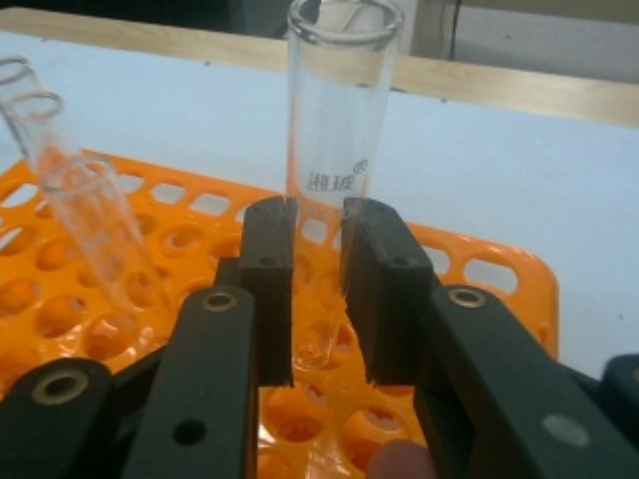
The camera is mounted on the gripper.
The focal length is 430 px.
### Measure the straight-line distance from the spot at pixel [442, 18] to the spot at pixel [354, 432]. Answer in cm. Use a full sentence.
The direct distance between the spot at pixel [442, 18] and the spot at pixel [354, 432] works out to 148.6 cm.

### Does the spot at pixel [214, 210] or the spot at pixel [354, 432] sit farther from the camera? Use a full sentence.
Of the spot at pixel [214, 210] and the spot at pixel [354, 432], the camera is farther from the spot at pixel [214, 210].

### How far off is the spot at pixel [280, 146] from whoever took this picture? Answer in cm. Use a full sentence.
The spot at pixel [280, 146] sits 28.6 cm from the camera.

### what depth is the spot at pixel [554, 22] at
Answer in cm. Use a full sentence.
The spot at pixel [554, 22] appears at a camera distance of 194.1 cm.

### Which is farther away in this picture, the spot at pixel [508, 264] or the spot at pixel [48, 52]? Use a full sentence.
In terms of distance to the camera, between the spot at pixel [508, 264] and the spot at pixel [48, 52] the larger belongs to the spot at pixel [48, 52].

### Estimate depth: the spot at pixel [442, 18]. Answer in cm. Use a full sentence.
The camera is separated from the spot at pixel [442, 18] by 136.1 cm.

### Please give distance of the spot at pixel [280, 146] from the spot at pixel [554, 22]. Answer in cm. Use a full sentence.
The estimated distance from the spot at pixel [554, 22] to the spot at pixel [280, 146] is 213.5 cm.

